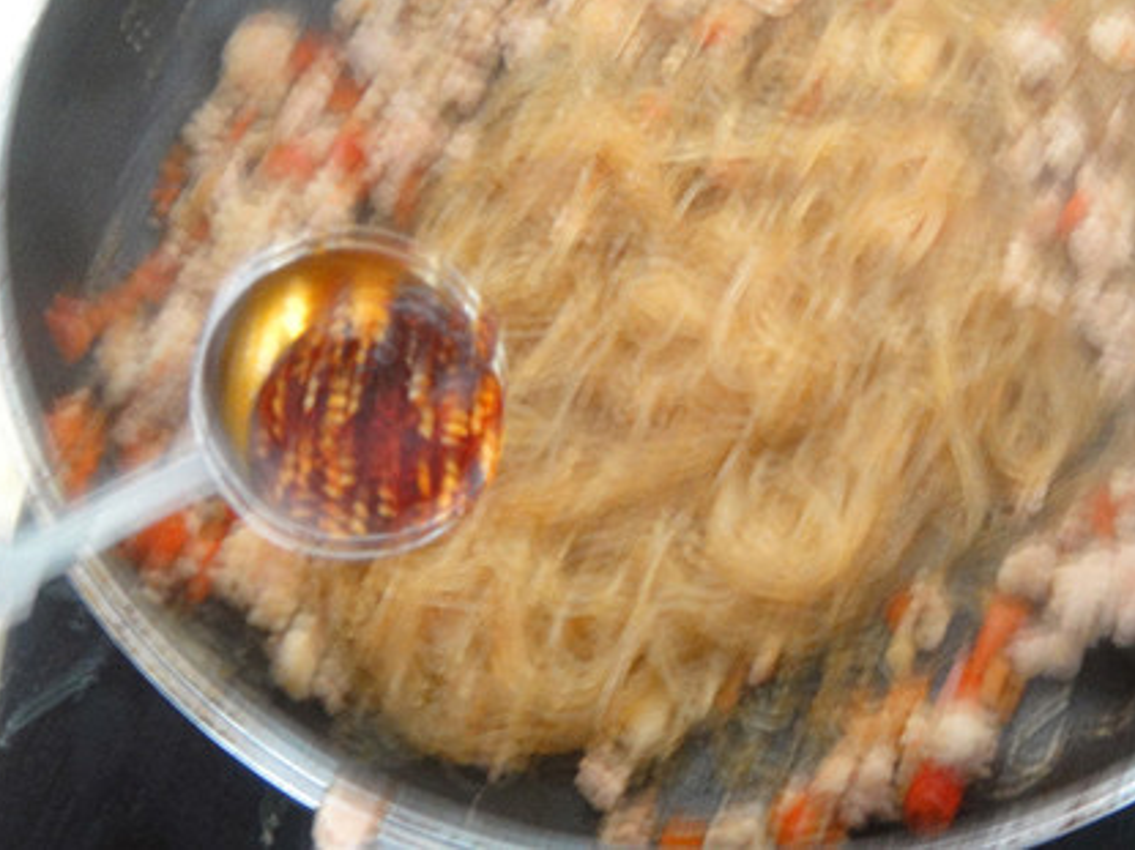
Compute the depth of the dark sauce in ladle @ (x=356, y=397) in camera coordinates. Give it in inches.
11.5 in
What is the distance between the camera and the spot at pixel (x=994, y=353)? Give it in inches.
12.3 in
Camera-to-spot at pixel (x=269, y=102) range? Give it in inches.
12.8 in
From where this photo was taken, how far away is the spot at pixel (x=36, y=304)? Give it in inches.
12.0 in
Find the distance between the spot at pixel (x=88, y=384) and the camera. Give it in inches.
11.9 in
